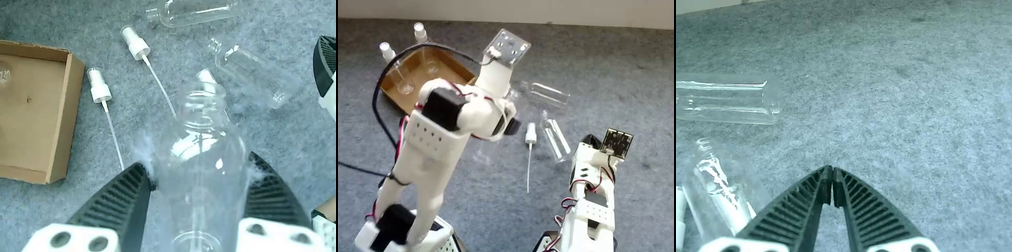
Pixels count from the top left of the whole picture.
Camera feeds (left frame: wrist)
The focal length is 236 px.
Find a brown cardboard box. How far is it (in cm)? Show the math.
Position in the image: (62, 121)
Edges: (26, 181), (43, 45)
Size in the image = √((43 − 26)² + (181 − 45)²) = 137 px
Physical size ≈ 15.7 cm
Depth = focal length × physical size / size in the image = 236 × 15.7 / 137 = 27.0 cm
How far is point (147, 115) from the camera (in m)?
0.30
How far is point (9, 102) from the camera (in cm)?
31.5
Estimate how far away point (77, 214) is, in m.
0.09
